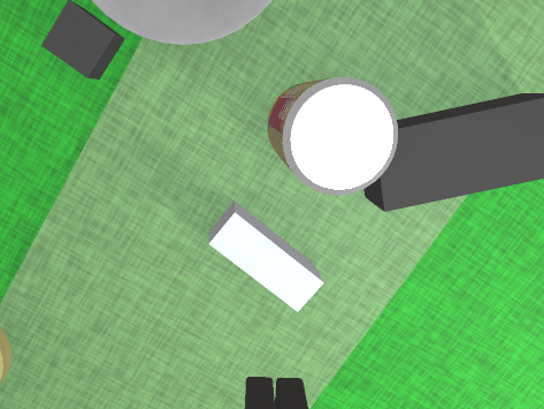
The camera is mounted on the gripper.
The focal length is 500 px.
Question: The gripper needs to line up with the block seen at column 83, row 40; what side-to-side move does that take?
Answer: 0.119 meters left

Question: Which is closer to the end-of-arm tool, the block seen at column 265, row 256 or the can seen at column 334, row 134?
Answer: the can

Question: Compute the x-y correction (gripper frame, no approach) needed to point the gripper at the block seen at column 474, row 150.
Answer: 0.154 meters right, 0.031 meters up

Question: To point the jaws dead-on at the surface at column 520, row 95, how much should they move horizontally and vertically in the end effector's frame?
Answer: 0.205 meters right, 0.067 meters up

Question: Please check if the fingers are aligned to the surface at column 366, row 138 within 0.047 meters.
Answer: nope

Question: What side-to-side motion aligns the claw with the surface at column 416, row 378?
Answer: 0.152 meters right

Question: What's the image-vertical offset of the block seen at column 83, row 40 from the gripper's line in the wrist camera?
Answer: 0.104 meters up

